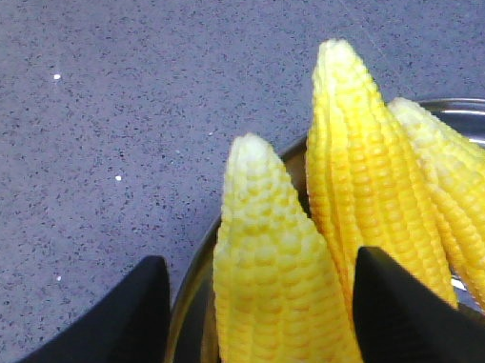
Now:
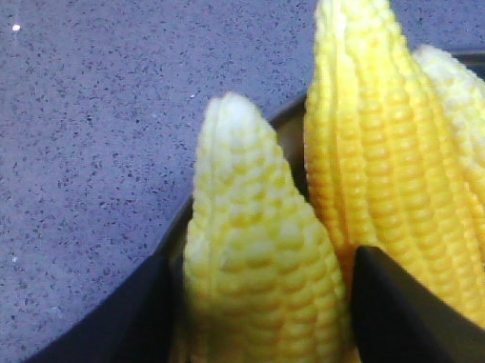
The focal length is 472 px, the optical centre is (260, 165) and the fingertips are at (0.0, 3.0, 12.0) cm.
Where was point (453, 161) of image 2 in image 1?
[420, 186]
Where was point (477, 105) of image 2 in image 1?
[439, 143]
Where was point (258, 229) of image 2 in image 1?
[265, 237]
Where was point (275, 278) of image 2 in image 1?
[277, 274]
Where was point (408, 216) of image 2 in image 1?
[387, 228]
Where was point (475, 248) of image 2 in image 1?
[441, 254]
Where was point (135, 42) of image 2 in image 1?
[160, 87]
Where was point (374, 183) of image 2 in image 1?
[360, 203]
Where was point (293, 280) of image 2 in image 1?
[291, 277]
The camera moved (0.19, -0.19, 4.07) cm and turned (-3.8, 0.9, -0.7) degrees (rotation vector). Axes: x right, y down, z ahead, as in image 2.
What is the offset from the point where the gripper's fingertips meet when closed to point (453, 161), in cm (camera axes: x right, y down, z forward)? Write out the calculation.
Same point in image 1: (420, 186)
Lens distortion: small
Without the rotation = (420, 186) rotated by (3.8, -0.9, 0.7) degrees = (412, 157)
Disparity in x = 412 - 453 = -41 px
Pixels from centre = 412 - 260 = 152 px
Depth = (focal length * move right - pixels from centre * move ahead) / disparity = (472 * 0.19 - 152 * 4.07) / (-41) = (89.68 - 618.64) / (-41) = -528.96 / (-41) = 12.9 cm
Right of the camera = (x - centre x) * depth / focal length = (453 - 260) * 12.9 / 472 = 5.3 cm
Down from the camera = (y - centre y) * depth / focal length = (161 - 165) * 12.9 / 472 = -0.1 cm
Offset = (right, down, depth) - fingertips = (5.3, -0.1, 12.9) - (0.0, 3.0, 12.0) = (5.3, -3.1, 0.9) cm
Between the fingers? no
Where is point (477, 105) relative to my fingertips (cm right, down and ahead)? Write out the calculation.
Same point in image 1: (439, 143)
Lens distortion: small
Without the rotation = (439, 143) rotated by (3.8, -0.9, 0.7) degrees = (432, 114)
Disparity in x = 432 - 477 = -45 px
Pixels from centre = 432 - 260 = 172 px
Depth = (focal length * move right - pixels from centre * move ahead) / disparity = (472 * 0.19 - 172 * 4.07) / (-45) = (89.68 - 700.04) / (-45) = -610.36 / (-45) = 13.6 cm
Right of the camera = (x - centre x) * depth / focal length = (477 - 260) * 13.6 / 472 = 6.3 cm
Down from the camera = (y - centre y) * depth / focal length = (105 - 165) * 13.6 / 472 = -1.7 cm
Offset = (right, down, depth) - fingertips = (6.3, -1.7, 13.6) - (0.0, 3.0, 12.0) = (6.3, -4.7, 1.6) cm
Between the fingers? no
